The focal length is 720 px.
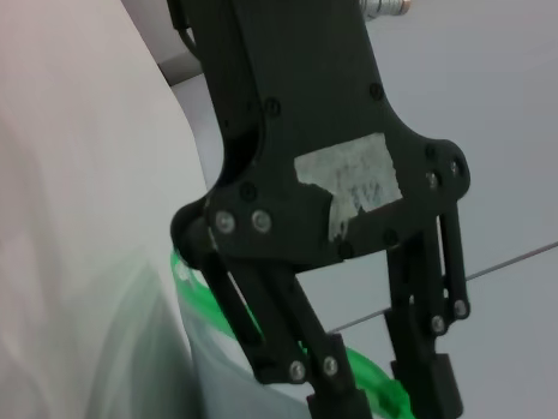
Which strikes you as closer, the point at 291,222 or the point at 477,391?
the point at 291,222

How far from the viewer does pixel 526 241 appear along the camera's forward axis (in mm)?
580

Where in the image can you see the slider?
[391, 399]

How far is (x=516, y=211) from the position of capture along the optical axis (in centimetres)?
59.8

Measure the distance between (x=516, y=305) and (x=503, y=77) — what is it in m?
0.239

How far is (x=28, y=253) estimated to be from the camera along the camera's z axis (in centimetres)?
26.5

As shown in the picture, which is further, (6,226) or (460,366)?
(460,366)

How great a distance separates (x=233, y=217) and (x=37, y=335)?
11.1 cm

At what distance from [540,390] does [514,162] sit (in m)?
0.204

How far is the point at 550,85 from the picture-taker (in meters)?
0.664

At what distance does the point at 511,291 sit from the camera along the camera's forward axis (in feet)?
1.838

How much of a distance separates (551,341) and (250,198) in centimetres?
42.0

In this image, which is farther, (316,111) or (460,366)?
(460,366)

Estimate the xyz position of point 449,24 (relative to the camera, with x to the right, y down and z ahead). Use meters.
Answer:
(0.174, -0.188, 0.744)

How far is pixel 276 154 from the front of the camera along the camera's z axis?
7.20 inches

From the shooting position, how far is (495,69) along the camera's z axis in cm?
69.3

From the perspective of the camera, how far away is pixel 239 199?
0.178 meters

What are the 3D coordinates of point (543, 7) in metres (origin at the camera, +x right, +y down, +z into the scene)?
(0.261, -0.199, 0.723)
